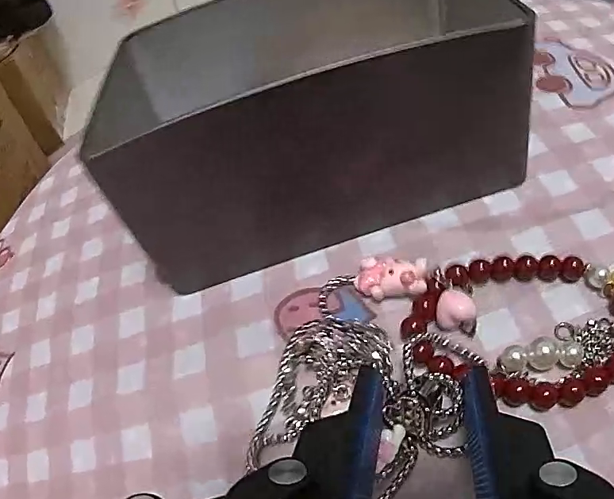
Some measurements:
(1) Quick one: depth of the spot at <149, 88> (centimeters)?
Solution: Its depth is about 20.7 cm.
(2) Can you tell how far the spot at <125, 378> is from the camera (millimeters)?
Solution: That's 161 mm.
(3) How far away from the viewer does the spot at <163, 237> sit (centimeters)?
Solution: I'd say 15.7 cm.
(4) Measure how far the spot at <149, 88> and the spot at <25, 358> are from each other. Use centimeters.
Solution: Somewhere around 12.7 cm.
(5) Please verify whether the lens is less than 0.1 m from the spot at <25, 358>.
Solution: nope
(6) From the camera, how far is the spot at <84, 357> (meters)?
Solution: I'd estimate 0.172 m.
